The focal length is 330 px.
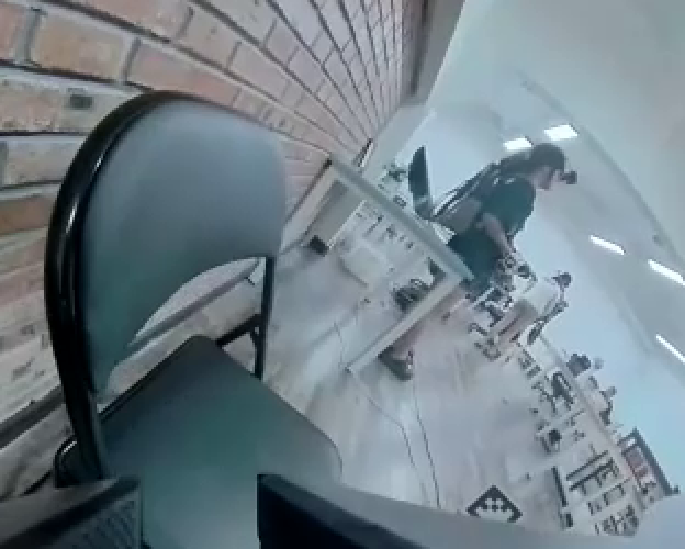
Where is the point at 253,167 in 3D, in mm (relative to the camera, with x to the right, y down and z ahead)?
(-91, -119, 354)

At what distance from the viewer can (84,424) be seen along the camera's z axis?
164 millimetres

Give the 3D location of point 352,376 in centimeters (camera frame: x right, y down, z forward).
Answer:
(7.0, 53.8, 178.2)

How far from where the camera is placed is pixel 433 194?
76.45 inches

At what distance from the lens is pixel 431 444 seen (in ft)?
6.36

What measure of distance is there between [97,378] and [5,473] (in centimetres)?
63.8

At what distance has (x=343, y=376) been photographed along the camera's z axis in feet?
5.61

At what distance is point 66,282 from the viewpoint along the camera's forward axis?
136 millimetres

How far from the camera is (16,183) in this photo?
0.21m

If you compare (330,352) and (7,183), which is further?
(330,352)

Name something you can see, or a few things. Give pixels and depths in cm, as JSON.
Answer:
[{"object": "chair", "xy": [192, 444], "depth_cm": 39.7}]

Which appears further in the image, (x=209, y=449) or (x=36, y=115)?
(x=209, y=449)

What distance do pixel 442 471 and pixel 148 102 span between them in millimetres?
2167

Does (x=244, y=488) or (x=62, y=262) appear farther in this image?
(x=244, y=488)

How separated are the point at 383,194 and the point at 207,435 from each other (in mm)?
1286

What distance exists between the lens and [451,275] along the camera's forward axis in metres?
1.58

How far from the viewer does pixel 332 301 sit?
233.2 centimetres

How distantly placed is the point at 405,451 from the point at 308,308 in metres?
0.95
